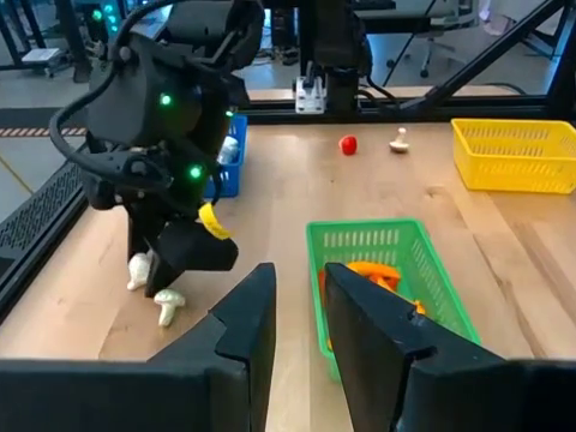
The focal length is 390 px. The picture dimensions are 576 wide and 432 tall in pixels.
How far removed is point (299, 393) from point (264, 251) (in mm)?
171

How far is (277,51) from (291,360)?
12.596 ft

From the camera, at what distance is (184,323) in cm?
36.2

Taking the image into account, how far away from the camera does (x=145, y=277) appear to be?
39.0 cm

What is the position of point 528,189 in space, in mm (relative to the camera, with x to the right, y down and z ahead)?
(307, -35, 514)

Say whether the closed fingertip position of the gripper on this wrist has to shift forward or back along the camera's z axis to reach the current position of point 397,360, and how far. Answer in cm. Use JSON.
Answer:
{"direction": "back", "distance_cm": 4.7}

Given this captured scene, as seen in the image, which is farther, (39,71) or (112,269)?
(39,71)

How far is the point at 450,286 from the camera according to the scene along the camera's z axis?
0.321 meters

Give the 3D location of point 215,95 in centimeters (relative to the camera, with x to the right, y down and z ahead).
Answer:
(-6.1, -10.0, 32.1)

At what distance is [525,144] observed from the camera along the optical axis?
578mm

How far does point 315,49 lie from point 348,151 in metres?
0.173

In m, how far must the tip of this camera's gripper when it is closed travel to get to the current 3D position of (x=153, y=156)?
0.227

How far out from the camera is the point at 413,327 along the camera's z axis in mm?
70

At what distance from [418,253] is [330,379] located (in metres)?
0.145

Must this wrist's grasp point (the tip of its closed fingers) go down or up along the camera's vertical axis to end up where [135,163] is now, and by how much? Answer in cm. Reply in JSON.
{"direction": "up", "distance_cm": 5.8}

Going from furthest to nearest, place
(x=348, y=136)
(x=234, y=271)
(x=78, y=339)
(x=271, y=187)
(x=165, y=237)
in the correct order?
(x=348, y=136), (x=271, y=187), (x=234, y=271), (x=78, y=339), (x=165, y=237)

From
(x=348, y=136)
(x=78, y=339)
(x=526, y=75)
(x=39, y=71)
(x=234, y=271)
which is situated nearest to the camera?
(x=78, y=339)

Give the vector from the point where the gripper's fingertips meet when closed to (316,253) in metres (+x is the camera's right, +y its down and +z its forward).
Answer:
(0.025, 0.018, 0.288)

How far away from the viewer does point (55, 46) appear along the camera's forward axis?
12.862 ft

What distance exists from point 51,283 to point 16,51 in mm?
4427

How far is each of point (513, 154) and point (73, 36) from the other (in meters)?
3.840

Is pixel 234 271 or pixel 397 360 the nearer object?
pixel 397 360

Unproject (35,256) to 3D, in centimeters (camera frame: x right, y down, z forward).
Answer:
(-28.0, 4.4, 41.1)

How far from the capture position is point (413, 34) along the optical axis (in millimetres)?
1157

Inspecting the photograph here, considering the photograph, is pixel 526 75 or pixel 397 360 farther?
pixel 526 75

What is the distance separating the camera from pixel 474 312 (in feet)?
1.215

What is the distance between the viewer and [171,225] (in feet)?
1.038
